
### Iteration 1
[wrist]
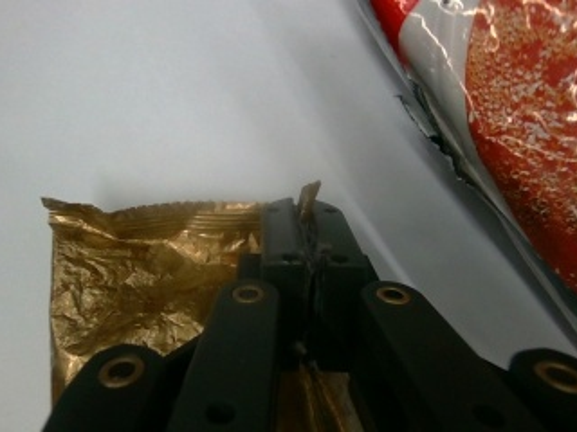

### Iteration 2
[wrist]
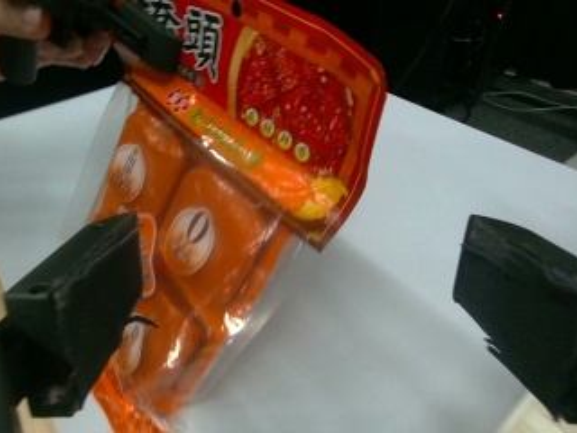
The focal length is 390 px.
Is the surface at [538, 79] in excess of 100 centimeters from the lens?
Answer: yes
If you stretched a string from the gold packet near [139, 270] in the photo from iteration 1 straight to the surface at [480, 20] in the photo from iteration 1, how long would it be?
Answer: approximately 9.6 centimeters
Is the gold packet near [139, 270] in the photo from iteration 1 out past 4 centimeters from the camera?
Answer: yes
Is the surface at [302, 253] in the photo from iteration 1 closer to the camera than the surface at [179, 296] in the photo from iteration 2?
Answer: yes
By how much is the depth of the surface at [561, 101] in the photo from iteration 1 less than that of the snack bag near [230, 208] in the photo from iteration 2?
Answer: 11.1 centimeters
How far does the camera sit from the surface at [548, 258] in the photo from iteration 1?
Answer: approximately 8.7 centimeters
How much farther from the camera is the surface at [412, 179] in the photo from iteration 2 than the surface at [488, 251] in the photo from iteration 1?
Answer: 29.1 centimeters
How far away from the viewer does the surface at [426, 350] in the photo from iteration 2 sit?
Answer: approximately 26.8 centimeters
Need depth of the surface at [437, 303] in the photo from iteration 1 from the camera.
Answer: approximately 11.1 centimeters
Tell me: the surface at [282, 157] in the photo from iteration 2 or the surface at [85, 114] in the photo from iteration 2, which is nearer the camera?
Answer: the surface at [282, 157] in the photo from iteration 2
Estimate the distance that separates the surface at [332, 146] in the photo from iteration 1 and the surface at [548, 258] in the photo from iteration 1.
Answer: approximately 6.4 centimeters
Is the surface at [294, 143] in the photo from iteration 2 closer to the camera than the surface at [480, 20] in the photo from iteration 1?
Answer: no
